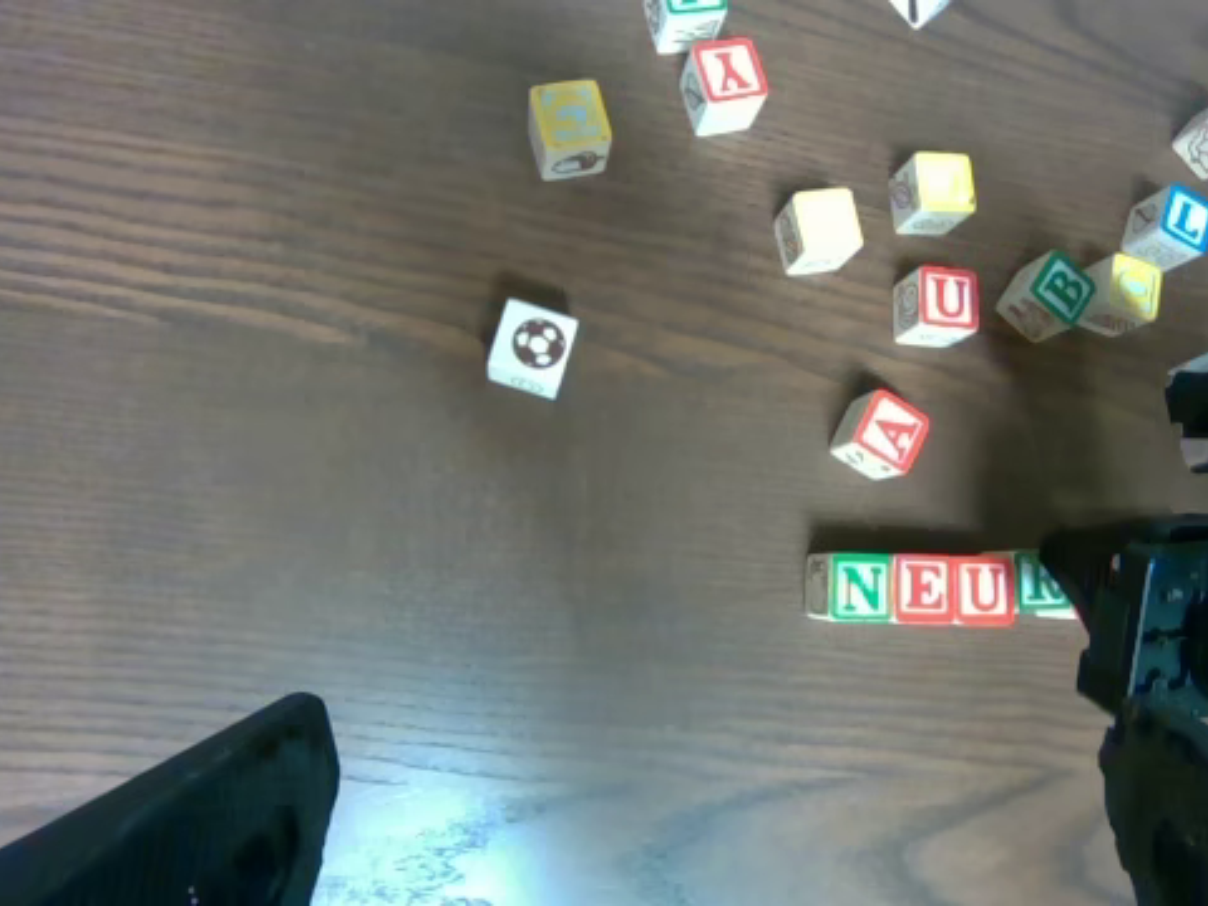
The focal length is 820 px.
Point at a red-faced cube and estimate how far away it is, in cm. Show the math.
Pixel: (939, 290)
Edge pixels: (894, 307), (977, 307)
Apparent size = 977 - 894 = 83 px
Actual size ≈ 3.9 cm
Distance = focal length * actual size / apparent size = 820 * 3.9 / 83 = 38.5 cm
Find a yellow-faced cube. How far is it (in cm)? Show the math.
Pixel: (570, 127)
Edge pixels: (532, 135), (607, 124)
Apparent size = sqrt((607 - 532)^2 + (135 - 124)^2) = 76 px
Actual size ≈ 3.3 cm
Distance = focal length * actual size / apparent size = 820 * 3.3 / 76 = 35.6 cm
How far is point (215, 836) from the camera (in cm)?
7.8
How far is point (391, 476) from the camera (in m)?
0.35
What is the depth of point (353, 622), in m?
0.33
